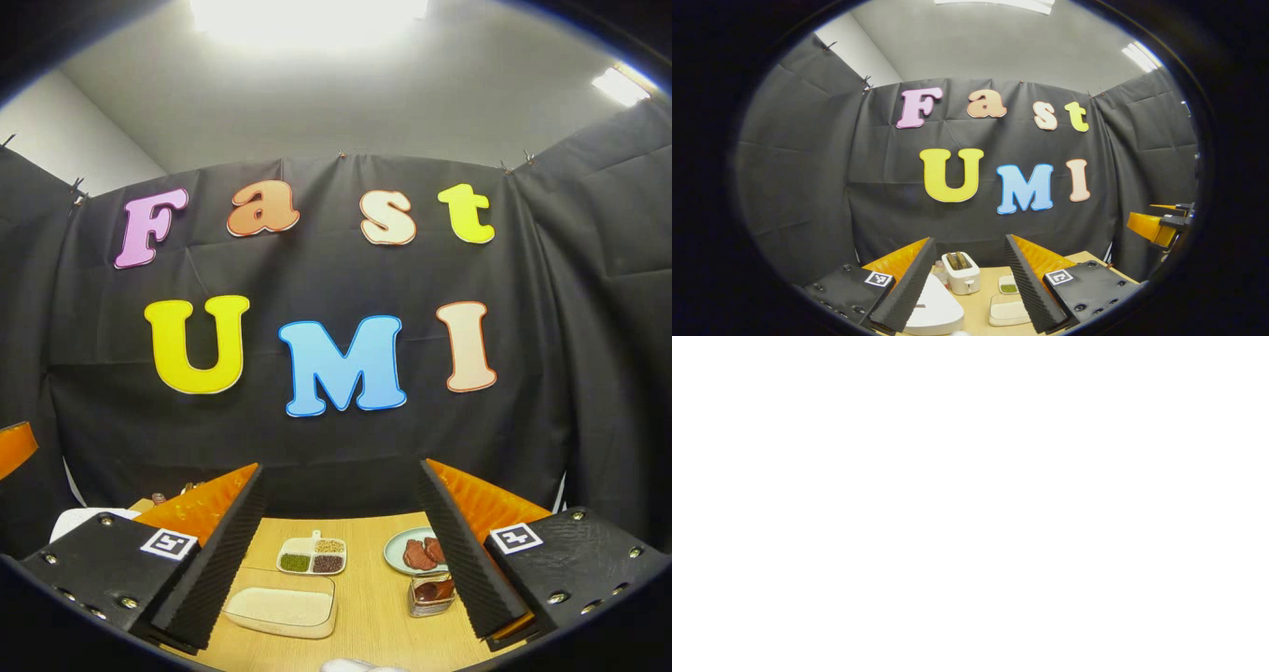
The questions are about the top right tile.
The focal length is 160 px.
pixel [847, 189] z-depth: 67.8 cm
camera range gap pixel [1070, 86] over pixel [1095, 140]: 94.7 cm
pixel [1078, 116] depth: 78.3 cm
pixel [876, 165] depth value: 71.6 cm
